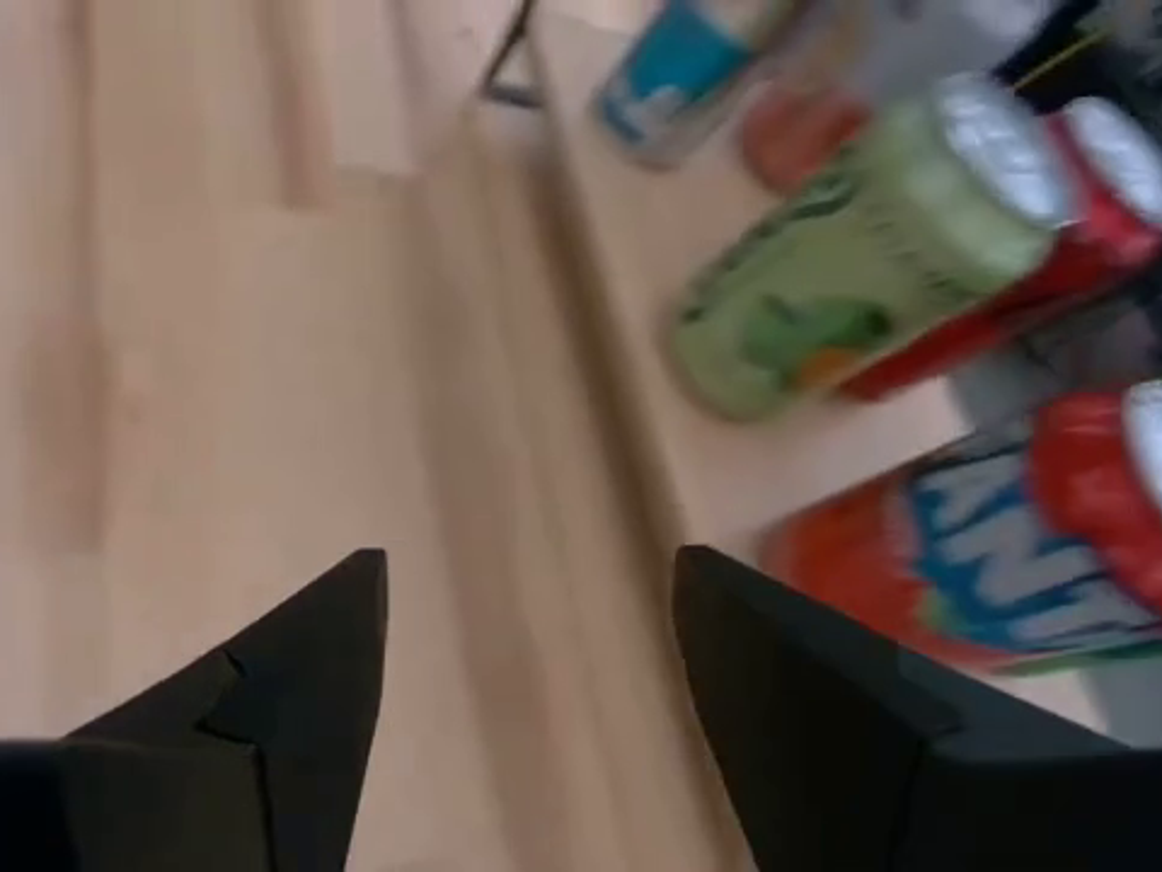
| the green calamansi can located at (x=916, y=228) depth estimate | 22 centimetres |
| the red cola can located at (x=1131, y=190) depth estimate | 26 centimetres |
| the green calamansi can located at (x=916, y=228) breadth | 6 centimetres |
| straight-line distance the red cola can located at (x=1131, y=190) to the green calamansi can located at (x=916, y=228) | 10 centimetres |
